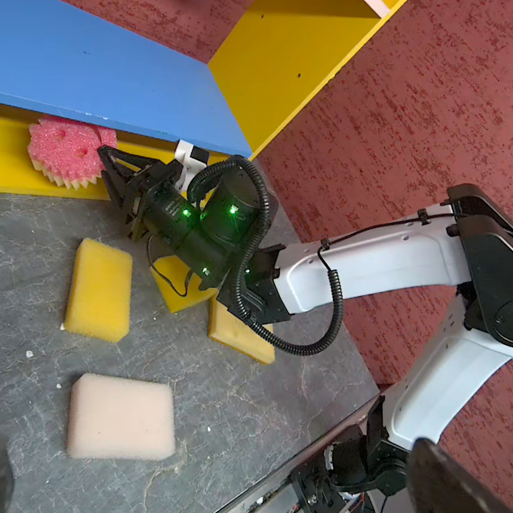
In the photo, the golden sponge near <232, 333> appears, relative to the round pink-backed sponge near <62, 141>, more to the right.
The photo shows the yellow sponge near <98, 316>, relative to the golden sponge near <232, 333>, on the left.
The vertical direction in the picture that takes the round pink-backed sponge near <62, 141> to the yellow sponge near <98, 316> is down.
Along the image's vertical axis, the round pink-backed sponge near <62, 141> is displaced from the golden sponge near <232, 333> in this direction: up.
